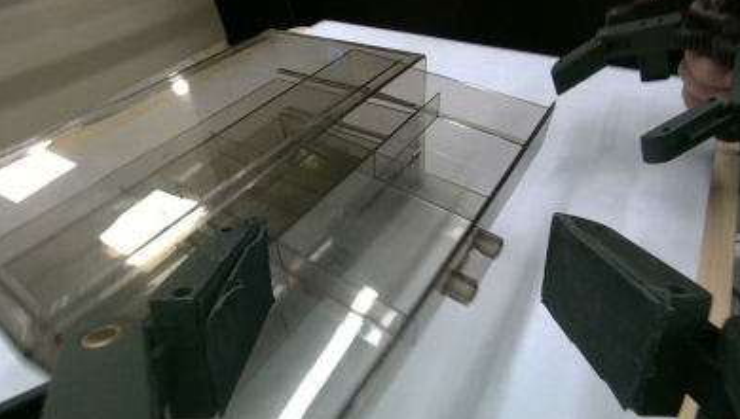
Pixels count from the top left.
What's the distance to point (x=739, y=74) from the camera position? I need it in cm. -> 22.2 centimeters.
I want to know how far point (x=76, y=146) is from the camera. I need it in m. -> 0.221 meters.
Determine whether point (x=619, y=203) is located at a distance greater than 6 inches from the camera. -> Yep.
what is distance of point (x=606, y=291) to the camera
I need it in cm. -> 7.6 centimeters.
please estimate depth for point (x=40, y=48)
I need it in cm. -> 109.2 centimeters.
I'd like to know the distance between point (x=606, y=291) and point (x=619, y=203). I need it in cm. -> 26.0 centimeters.
